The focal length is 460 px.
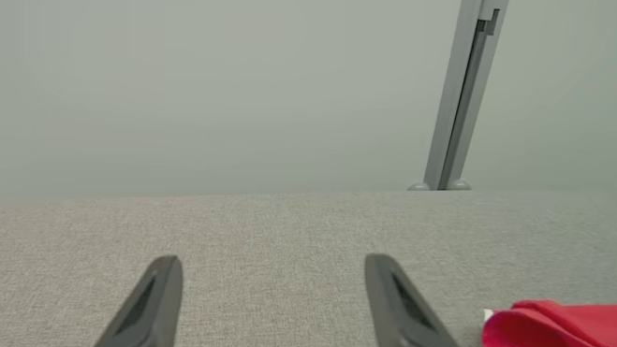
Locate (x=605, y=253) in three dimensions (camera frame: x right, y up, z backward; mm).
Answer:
(229, -62, -353)

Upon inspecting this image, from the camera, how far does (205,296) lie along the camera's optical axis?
0.28 m

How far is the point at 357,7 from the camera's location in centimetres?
66.0

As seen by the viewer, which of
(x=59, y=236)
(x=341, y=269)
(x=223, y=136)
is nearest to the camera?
(x=341, y=269)

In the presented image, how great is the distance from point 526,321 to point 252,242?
0.20 meters

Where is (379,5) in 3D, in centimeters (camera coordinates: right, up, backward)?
(9.7, 22.8, -66.2)

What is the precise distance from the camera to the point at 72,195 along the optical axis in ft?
2.32

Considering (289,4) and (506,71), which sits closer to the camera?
(289,4)

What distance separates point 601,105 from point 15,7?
876 millimetres

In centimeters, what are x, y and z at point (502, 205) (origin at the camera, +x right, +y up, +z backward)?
(18.1, -3.1, -43.4)

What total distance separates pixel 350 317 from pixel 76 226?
9.44 inches

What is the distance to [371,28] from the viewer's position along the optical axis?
673mm

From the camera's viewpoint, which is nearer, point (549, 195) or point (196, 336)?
point (196, 336)

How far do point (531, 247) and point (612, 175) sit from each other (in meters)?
0.59

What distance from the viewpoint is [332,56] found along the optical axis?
68.0 centimetres

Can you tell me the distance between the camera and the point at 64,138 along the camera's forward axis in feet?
2.21

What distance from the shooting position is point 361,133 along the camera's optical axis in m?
0.73

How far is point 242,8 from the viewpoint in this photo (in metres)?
0.64

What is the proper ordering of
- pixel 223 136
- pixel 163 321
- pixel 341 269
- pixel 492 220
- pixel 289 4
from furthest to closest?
1. pixel 223 136
2. pixel 289 4
3. pixel 492 220
4. pixel 341 269
5. pixel 163 321

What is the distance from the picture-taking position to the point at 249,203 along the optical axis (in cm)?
41.4

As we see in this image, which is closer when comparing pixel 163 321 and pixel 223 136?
pixel 163 321

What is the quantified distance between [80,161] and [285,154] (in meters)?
0.32

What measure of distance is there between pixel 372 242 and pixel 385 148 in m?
0.41
